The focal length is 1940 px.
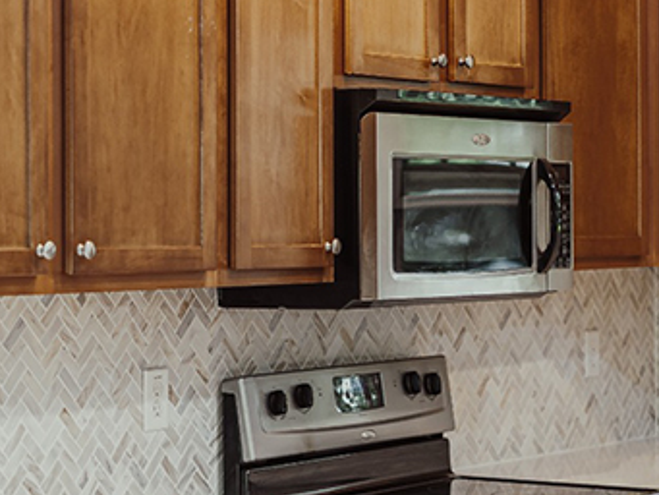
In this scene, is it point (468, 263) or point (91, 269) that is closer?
point (91, 269)

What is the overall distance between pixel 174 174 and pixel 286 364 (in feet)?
2.79

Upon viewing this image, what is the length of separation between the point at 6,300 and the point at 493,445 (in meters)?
1.60

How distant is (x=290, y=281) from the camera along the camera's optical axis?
3.76 meters

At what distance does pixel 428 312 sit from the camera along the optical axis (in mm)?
4596

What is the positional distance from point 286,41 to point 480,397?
1.37 metres

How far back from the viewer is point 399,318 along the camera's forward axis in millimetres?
4510

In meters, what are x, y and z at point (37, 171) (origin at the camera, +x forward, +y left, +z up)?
(3.19, 0.47, 0.12)

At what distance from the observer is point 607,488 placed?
4.23 meters

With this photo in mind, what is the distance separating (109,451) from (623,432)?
6.50 ft

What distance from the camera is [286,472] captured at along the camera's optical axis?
4.07m

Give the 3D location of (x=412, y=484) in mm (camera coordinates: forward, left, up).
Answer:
(4371, -187, -532)

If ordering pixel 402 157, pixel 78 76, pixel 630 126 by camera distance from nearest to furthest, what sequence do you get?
pixel 78 76
pixel 402 157
pixel 630 126

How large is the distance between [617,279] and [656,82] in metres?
0.68

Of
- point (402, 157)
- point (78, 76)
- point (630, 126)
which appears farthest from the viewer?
point (630, 126)

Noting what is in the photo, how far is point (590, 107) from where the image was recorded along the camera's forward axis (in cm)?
465

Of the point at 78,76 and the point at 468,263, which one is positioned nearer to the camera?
the point at 78,76

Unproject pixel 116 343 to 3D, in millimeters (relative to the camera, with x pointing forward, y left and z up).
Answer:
(3819, 414, -186)

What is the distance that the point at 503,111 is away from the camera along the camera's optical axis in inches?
163

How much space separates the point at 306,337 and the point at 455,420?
1.86 feet

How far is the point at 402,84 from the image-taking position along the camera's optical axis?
13.1 feet

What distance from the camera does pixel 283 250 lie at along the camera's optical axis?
3699mm

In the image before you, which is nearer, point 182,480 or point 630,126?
point 182,480
